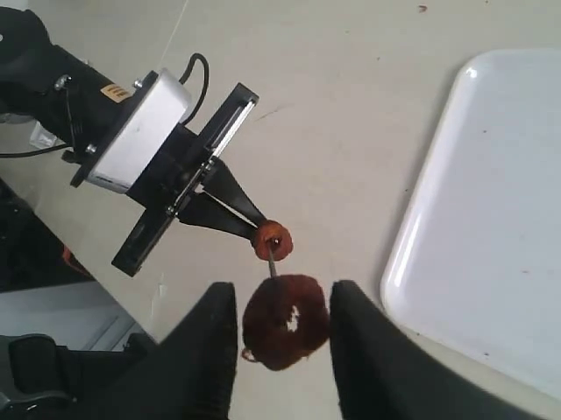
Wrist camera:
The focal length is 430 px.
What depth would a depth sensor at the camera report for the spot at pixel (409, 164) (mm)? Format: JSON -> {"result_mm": 427}
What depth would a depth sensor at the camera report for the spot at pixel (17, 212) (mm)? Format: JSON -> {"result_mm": 1028}
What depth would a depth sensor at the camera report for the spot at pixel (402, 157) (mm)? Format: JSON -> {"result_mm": 434}
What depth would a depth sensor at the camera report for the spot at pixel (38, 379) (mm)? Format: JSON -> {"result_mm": 443}
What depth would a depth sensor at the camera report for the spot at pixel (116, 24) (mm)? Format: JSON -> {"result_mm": 1070}
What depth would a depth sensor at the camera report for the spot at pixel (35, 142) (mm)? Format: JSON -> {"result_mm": 1162}
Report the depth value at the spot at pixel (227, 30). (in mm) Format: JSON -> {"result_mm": 728}
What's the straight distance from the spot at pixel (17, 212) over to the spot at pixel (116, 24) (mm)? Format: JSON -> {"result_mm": 511}
